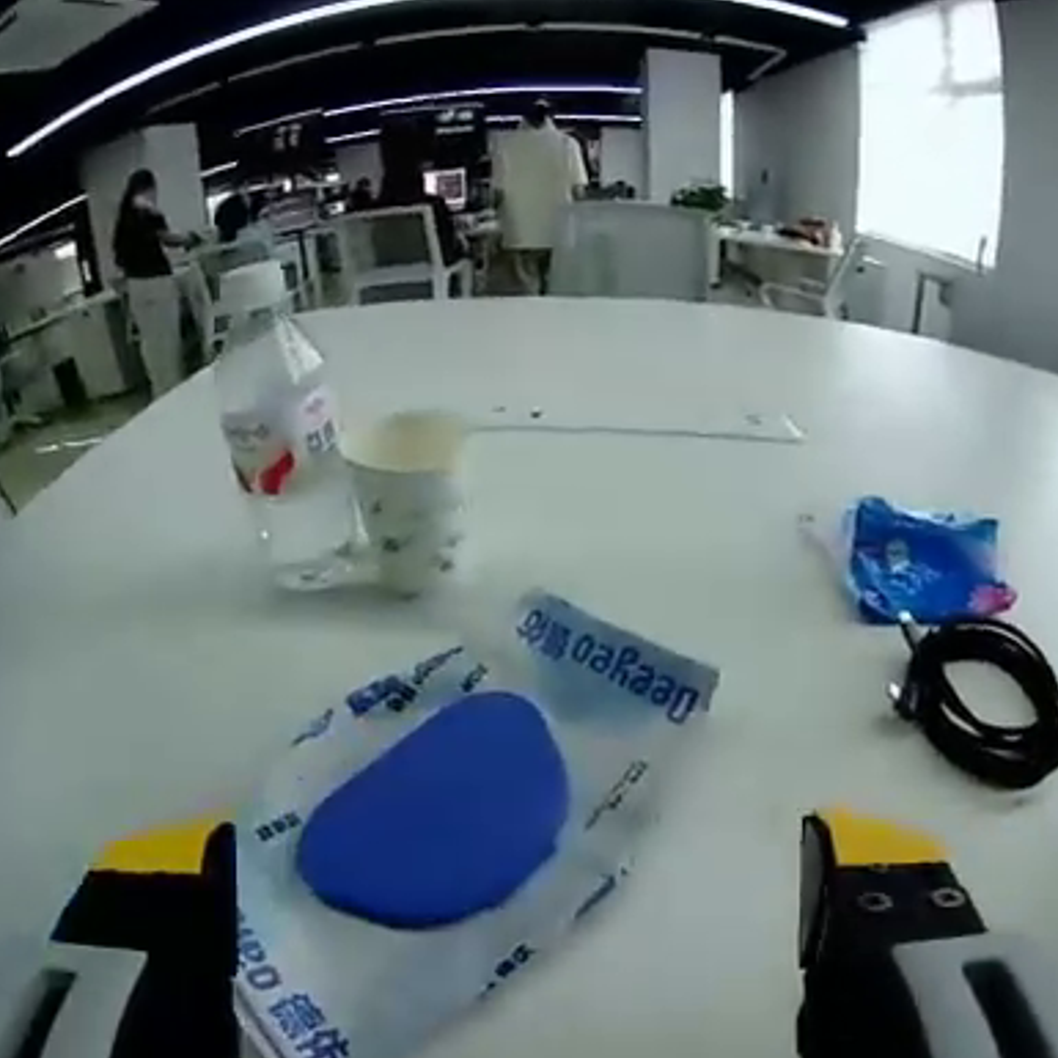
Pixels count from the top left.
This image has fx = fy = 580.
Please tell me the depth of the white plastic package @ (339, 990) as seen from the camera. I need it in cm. 14.2
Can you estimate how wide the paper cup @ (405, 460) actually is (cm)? 5.0
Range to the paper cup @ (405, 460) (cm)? 26.8
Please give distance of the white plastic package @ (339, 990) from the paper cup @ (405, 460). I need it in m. 0.224
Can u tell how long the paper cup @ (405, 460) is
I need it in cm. 9.5
